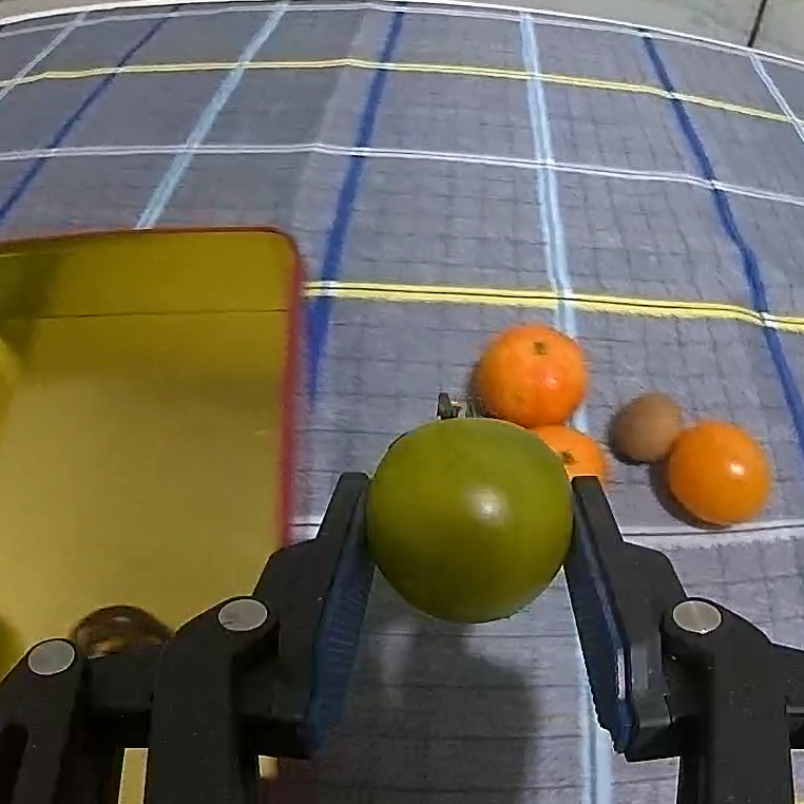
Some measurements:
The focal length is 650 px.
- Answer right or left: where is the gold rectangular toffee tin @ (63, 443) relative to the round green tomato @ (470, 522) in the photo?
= left
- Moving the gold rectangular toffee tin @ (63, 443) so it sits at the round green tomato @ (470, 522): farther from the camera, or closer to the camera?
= closer
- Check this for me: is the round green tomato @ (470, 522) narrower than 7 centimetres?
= Yes.
